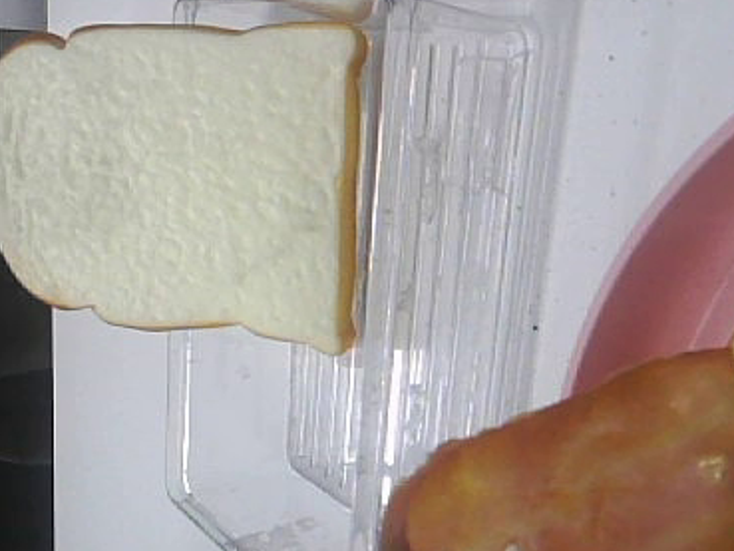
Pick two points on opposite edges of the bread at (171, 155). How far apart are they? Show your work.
True size ~ 9.8 cm
Edges: (165, 327), (176, 27)
Size in pixels = sqrt((176 - 165)**2 + (327 - 27)**2) = 300 px
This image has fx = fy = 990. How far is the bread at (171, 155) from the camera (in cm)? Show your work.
Depth = focal length * true size / size in pixels = 990 * 9.8 / 300 = 32.3 cm
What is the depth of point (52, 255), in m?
0.34
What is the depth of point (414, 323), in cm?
32.2
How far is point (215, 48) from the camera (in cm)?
31.6
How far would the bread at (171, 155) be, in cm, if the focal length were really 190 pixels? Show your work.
Depth = focal length * true size / size in pixels = 190 * 9.8 / 300 = 6.2 cm
